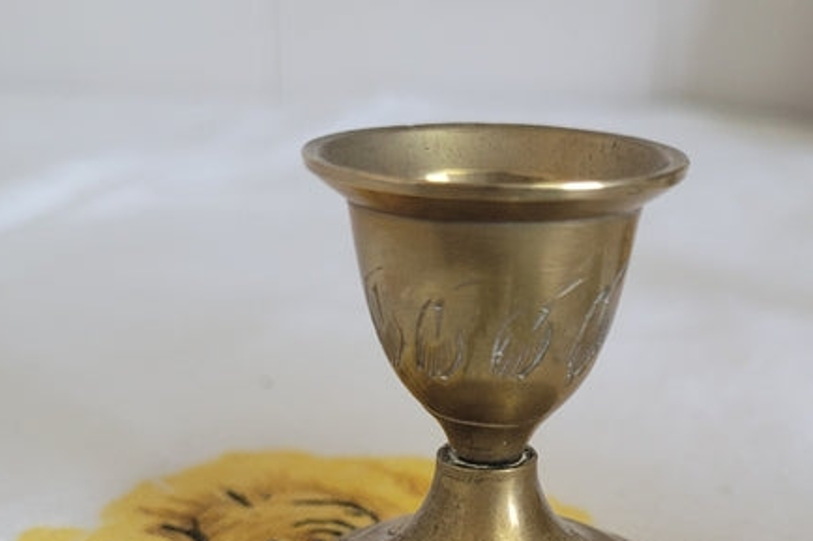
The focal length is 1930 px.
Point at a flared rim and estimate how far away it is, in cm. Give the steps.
Position in the image: (495, 165)
Edges: (304, 158), (686, 169)
Size in the image = √((686 − 304)² + (169 − 158)²) = 382 px
True size ≈ 4.6 cm
Depth = focal length × true size ÷ size in the image = 1930 × 4.6 ÷ 382 = 23.2 cm
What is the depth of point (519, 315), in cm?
21.7
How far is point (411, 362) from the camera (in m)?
0.22
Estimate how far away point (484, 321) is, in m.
0.22
